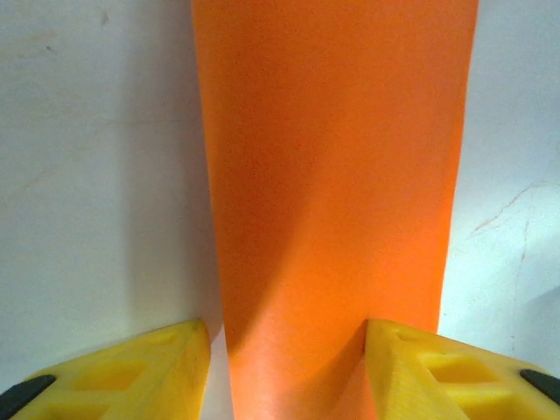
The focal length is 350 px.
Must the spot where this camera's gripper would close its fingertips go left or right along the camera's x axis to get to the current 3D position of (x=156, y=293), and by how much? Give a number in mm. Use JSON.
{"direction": "left", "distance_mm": 32}

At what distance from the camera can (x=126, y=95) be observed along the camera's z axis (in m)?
0.07

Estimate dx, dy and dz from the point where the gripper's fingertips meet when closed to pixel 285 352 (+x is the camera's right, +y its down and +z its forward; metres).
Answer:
(0.000, 0.008, 0.010)

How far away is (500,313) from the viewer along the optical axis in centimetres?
16.4

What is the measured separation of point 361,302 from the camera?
0.11 meters

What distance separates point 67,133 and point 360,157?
71 mm

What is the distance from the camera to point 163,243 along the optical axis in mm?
80

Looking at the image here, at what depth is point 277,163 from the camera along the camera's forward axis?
0.09m

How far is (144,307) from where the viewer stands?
8.3 centimetres

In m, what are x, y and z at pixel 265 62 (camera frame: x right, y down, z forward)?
(-0.003, -0.033, 0.077)

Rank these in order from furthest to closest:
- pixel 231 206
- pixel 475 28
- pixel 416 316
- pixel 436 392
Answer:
pixel 416 316 > pixel 475 28 > pixel 231 206 > pixel 436 392

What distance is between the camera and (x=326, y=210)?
0.10 m

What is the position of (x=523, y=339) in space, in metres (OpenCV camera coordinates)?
(0.131, 0.070, 0.184)

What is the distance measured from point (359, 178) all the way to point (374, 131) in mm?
14

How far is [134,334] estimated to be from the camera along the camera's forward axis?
0.08 m

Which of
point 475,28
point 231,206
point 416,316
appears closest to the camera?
point 231,206

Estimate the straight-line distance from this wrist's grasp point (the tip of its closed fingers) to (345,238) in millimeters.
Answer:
33

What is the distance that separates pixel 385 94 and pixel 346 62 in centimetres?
1.6

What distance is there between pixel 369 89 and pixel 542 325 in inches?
7.22

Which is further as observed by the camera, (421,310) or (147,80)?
(421,310)

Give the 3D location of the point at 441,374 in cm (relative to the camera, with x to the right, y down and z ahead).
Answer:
(3.4, 3.5, 7.3)

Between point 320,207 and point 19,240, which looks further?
point 320,207

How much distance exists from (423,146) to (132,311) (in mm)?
95

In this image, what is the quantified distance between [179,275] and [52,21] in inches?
2.25

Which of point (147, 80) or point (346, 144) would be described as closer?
point (147, 80)

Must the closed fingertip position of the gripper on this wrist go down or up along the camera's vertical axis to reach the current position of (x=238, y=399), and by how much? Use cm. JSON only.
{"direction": "down", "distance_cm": 2.2}

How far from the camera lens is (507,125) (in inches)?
4.93
